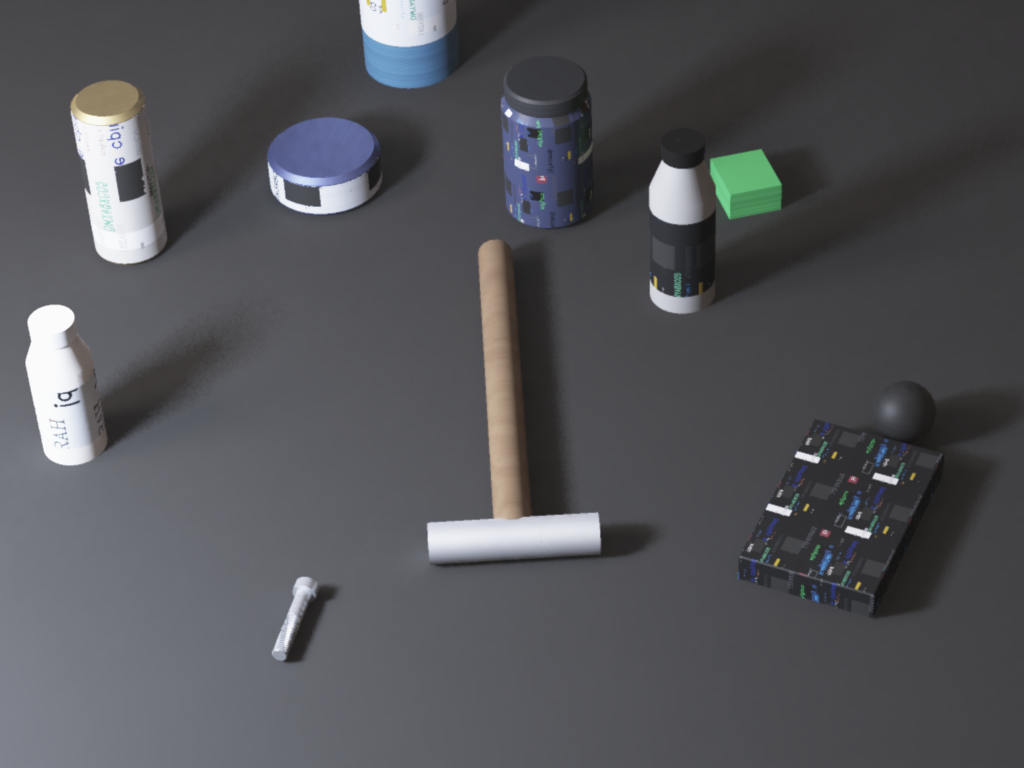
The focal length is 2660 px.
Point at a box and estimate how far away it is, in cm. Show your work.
Location: (841, 518)
Opposite edges: (778, 485), (906, 548)
Apparent size = sqrt((906 - 778)^2 + (548 - 485)^2) = 143 px
Physical size ≈ 9.5 cm
Depth = focal length * physical size / apparent size = 2660 * 9.5 / 143 = 176.7 cm
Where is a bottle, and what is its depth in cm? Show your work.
Location: (64, 388)
Opposite edges: (32, 391), (95, 378)
Apparent size = sqrt((95 - 32)^2 + (391 - 378)^2) = 64 px
Physical size ≈ 4.2 cm
Depth = focal length * physical size / apparent size = 2660 * 4.2 / 64 = 174.6 cm
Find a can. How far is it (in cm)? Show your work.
Location: (119, 172)
Opposite edges: (104, 81), (134, 264)
Apparent size = sqrt((134 - 104)^2 + (264 - 81)^2) = 185 px
Physical size ≈ 14.0 cm
Depth = focal length * physical size / apparent size = 2660 * 14.0 / 185 = 201.3 cm
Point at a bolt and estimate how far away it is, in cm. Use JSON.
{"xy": [295, 615], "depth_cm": 167.6}
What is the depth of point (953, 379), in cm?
183.7
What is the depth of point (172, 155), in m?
2.069
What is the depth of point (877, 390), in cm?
183.2
